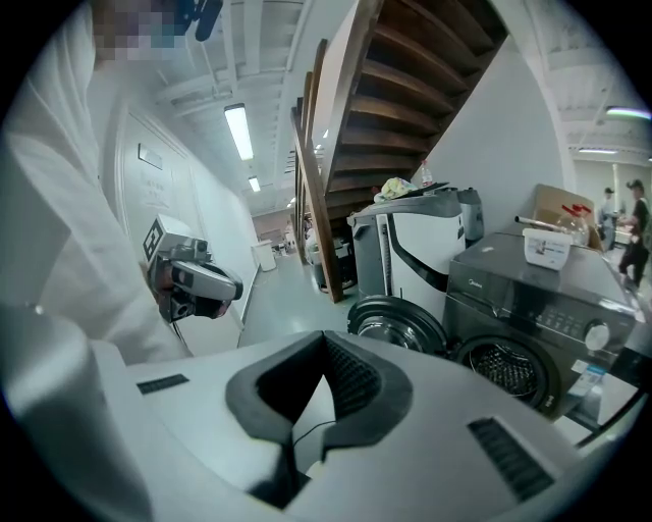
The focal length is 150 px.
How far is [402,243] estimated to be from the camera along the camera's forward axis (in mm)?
749

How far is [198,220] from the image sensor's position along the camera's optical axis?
135.3 cm

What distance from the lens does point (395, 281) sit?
0.844m

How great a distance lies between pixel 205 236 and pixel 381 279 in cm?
178.5

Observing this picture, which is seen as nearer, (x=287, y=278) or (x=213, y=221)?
(x=213, y=221)

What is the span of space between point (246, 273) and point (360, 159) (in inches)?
105.03

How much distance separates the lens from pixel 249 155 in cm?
198.4

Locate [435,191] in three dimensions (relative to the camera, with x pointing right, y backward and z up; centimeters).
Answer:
(56.6, -66.9, 36.1)

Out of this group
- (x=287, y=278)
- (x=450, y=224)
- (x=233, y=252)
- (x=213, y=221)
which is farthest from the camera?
(x=287, y=278)

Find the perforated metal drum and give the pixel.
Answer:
(507,368)

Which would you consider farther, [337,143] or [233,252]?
[233,252]

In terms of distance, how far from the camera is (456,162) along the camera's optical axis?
114.5 centimetres

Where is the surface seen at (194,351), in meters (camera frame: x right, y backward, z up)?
(-0.957, -0.810, -0.655)

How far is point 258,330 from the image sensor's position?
5.552ft

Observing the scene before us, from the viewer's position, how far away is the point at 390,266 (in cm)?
84.5

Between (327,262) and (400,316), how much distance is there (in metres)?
1.289

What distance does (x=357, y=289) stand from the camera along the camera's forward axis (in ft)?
7.015

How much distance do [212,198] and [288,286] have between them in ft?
6.403
